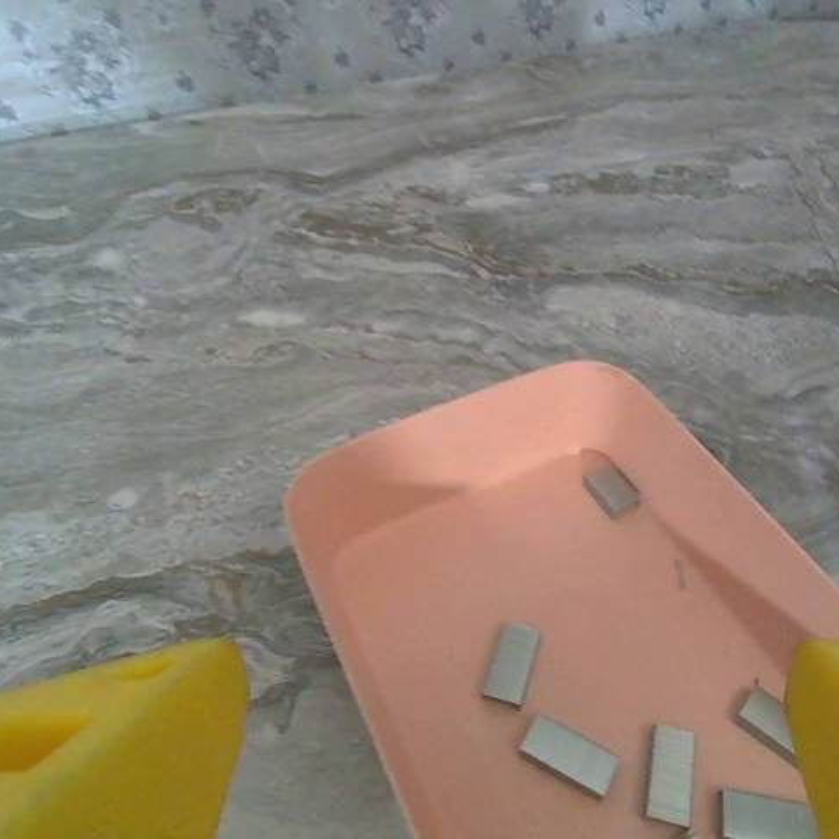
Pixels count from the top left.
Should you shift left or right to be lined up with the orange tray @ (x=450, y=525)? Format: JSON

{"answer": "left"}

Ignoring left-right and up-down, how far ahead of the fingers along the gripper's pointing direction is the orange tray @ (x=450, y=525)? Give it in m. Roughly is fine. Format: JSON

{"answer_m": 0.15}

